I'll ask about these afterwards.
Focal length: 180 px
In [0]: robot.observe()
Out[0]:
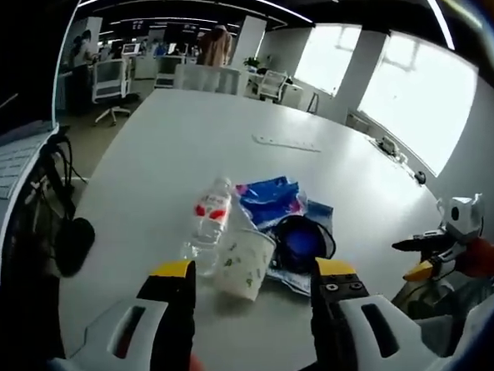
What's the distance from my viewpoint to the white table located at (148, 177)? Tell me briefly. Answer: Close to 31.5 cm.
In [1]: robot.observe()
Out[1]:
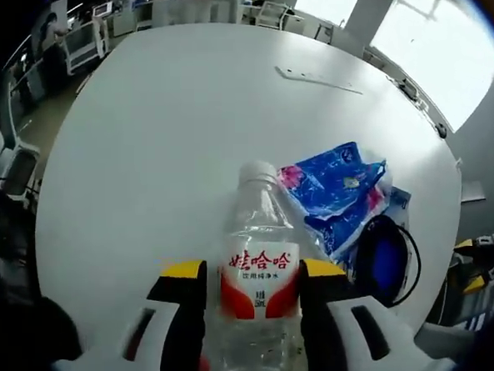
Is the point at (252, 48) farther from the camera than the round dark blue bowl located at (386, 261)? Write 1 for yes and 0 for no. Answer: 1
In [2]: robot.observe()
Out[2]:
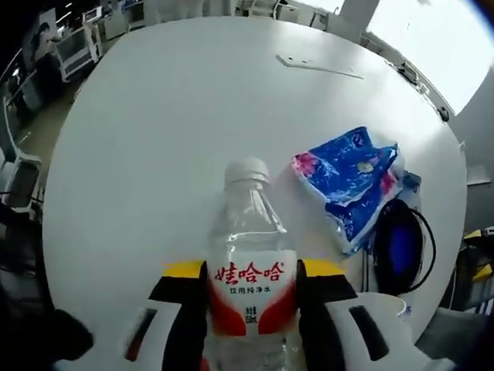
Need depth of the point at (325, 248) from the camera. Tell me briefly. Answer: That's 14.0 cm.
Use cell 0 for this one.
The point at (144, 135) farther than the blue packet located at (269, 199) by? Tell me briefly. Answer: 10.8 cm, approximately.
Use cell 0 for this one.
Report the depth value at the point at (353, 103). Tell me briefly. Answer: About 238.9 cm from the camera.
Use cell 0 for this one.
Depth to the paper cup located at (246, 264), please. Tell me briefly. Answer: Looks like 18.3 cm.
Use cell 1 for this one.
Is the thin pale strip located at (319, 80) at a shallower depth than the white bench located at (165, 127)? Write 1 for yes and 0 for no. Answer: 0
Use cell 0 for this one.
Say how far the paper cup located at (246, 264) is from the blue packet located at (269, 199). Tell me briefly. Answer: About 15.6 cm, straight-line.
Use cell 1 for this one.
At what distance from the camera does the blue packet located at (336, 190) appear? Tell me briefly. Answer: Looks like 16.0 cm.
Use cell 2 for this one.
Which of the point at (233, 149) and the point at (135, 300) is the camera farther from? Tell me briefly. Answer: The point at (233, 149) lies farther out.
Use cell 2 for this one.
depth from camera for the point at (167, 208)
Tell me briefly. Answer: That's 13.9 cm.
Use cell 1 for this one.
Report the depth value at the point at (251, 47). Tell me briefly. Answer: Depth: 37.7 cm.
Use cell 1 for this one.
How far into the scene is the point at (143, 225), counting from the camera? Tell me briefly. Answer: Maybe 13.4 cm.
